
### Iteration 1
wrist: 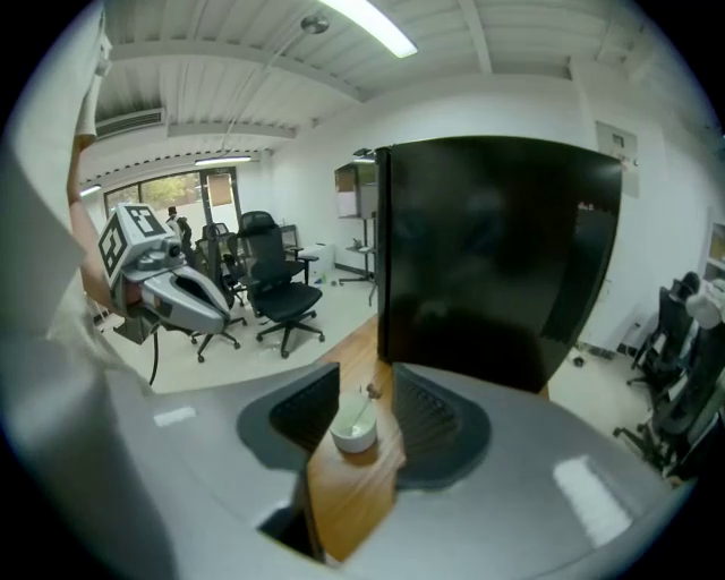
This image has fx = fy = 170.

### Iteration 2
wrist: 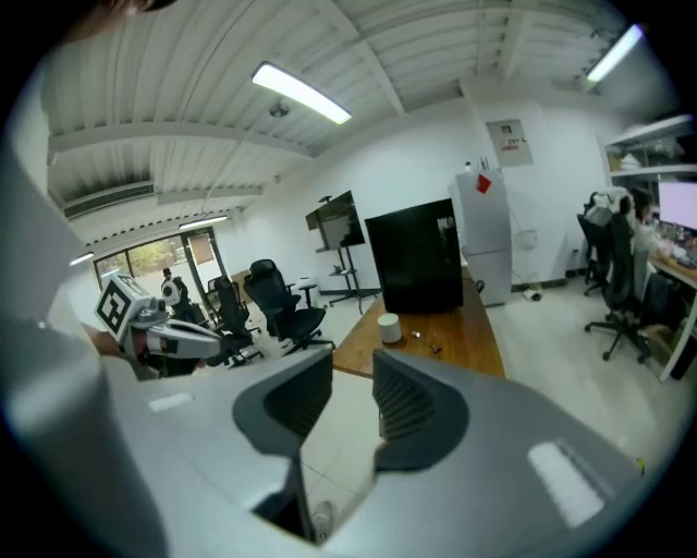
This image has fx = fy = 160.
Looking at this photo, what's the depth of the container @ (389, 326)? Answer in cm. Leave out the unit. 57
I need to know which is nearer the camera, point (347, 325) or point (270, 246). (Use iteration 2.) point (347, 325)
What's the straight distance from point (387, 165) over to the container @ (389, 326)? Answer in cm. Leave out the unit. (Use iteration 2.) 235
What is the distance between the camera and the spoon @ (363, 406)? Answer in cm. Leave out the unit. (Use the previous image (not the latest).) 24
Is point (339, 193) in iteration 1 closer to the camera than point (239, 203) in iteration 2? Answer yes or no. Yes
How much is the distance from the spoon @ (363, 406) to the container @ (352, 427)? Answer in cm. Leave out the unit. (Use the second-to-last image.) 4
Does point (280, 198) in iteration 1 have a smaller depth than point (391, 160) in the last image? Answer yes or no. No
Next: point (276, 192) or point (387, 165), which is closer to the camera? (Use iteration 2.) point (387, 165)
